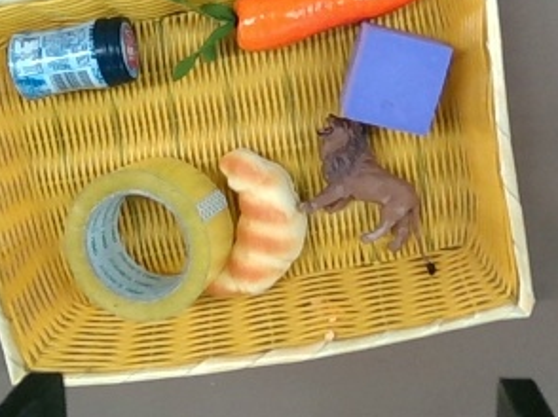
[request] Taking min over x of the image's centre point and the yellow basket at <21, 158>, which would be picked, the object or the centre?
[reply] the object
[request] If the box drawn around the striped croissant toy at <270, 230> is expanded until it covers the tape at <111, 277> too, which vertical edge of the box stays where it was, the left or right one?
[reply] right
[request] If this image were projected onto a thin translucent screen, which side of the striped croissant toy at <270, 230> would the tape at <111, 277> seem to be on, left or right, to someone standing beside the projector?
[reply] left
[request] If each had a box made to fit it snugly and you swapped their boxes, which would rattle around loosely, the tape at <111, 277> or the yellow basket at <21, 158>?
[reply] the tape
